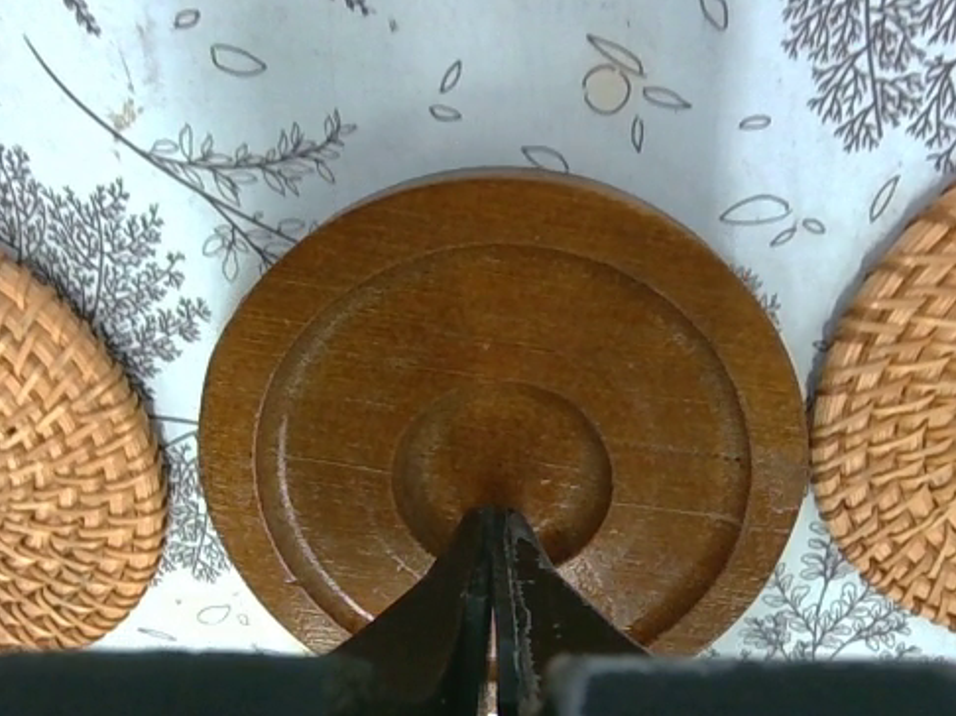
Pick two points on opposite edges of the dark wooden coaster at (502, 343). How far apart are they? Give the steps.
Physical span ≈ 10.5 cm
Edge pixels: (201, 408), (803, 417)
Span in the image = √((803 - 201)² + (417 - 408)²) = 602 px
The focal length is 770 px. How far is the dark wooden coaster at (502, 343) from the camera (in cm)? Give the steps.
Distance from the camera = focal length × physical span / span in the image = 770 × 10.5 / 602 = 13.4 cm
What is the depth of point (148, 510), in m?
0.148
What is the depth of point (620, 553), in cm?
14.5
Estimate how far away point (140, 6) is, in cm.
11.8
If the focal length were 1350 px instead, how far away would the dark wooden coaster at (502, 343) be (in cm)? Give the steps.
Distance from the camera = focal length × physical span / span in the image = 1350 × 10.5 / 602 = 23.5 cm
